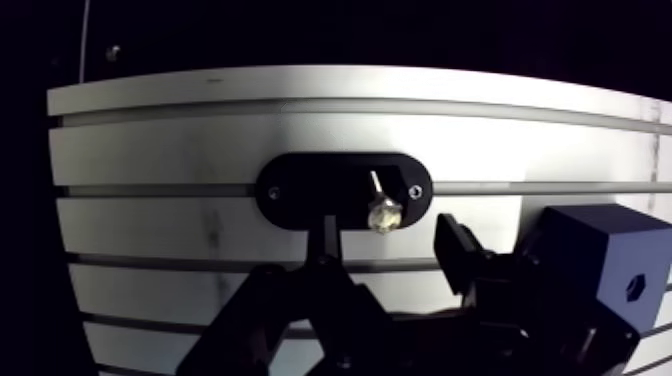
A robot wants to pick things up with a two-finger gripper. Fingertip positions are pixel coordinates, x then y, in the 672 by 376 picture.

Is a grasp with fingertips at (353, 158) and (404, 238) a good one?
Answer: Yes

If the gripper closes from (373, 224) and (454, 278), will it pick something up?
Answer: No

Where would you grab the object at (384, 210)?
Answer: [[357, 254], [360, 143]]

